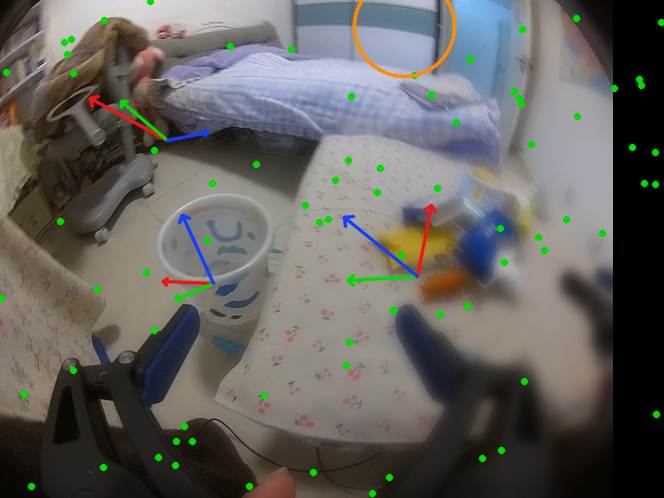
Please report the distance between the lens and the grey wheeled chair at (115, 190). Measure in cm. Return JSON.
{"answer_cm": 82.9}
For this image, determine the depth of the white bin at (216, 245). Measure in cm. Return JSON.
{"answer_cm": 46.9}
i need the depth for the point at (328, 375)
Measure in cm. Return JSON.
{"answer_cm": 19.0}
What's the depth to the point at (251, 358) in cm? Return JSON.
{"answer_cm": 21.3}
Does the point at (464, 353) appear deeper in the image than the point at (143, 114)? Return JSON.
{"answer": false}
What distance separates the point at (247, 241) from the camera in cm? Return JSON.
{"answer_cm": 46.3}
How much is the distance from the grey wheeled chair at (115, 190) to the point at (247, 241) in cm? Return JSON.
{"answer_cm": 85.3}
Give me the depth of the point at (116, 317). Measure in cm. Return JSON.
{"answer_cm": 54.0}
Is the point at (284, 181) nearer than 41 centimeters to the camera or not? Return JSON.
{"answer": false}
